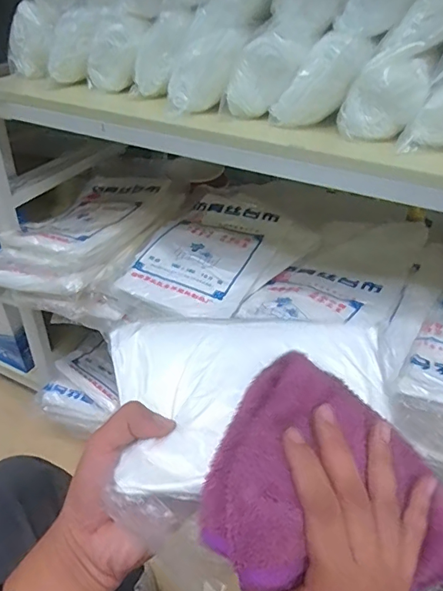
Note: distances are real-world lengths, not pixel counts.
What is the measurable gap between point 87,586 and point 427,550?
0.223 meters

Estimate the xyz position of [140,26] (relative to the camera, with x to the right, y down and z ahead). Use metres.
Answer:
(-0.118, -0.390, 0.665)

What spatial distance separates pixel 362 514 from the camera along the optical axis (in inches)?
10.33

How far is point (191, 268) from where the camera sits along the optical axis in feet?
2.662

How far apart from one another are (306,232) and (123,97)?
406mm

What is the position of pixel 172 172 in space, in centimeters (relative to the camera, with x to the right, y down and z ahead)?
(-12.0, -30.1, 112.2)

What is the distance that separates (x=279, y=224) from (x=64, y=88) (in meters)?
0.443

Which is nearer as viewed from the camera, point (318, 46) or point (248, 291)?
point (318, 46)

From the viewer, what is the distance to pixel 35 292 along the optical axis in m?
0.848

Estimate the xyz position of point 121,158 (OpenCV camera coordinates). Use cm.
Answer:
(-23.9, -32.7, 109.5)

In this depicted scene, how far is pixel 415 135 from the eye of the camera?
542 mm

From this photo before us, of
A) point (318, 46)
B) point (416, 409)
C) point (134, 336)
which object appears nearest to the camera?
point (134, 336)

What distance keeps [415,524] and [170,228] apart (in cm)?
70.9

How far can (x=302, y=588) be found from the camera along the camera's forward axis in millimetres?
248

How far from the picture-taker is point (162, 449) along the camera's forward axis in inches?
12.21

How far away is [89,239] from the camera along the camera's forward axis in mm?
823

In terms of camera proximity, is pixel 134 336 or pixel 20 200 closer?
pixel 134 336

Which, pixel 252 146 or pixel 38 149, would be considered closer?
pixel 252 146

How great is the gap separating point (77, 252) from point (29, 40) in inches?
13.67

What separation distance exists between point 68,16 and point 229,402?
0.658 m

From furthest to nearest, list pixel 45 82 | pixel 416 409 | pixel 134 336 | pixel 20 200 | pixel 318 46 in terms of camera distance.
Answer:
1. pixel 20 200
2. pixel 45 82
3. pixel 416 409
4. pixel 318 46
5. pixel 134 336

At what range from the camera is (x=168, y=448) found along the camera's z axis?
308 millimetres

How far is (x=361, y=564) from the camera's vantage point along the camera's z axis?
0.810 ft
